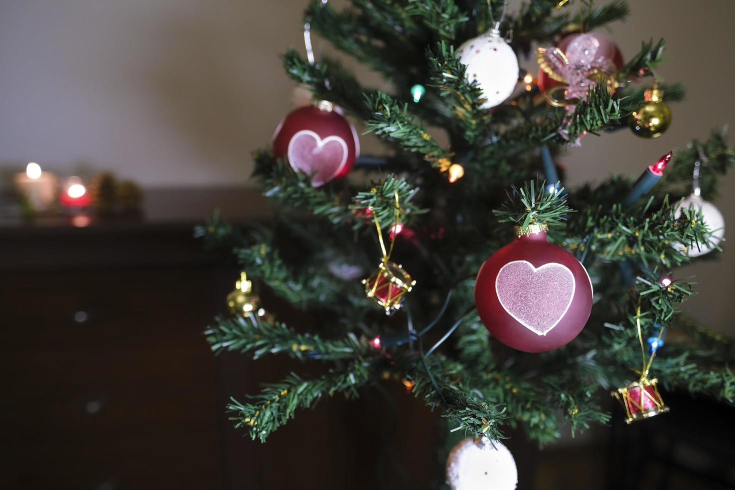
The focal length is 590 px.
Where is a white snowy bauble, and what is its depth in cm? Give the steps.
Position in the image: (490, 66)
Opposite edges: (478, 36), (503, 100)
Size in the image = sqrt((503 - 478)^2 + (100 - 36)^2) = 69 px
Real size ≈ 4.8 cm
Distance = focal length * real size / size in the image = 590 * 4.8 / 69 = 41.0 cm
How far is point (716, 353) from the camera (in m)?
0.513
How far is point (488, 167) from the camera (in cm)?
48.9
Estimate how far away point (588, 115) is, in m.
0.382
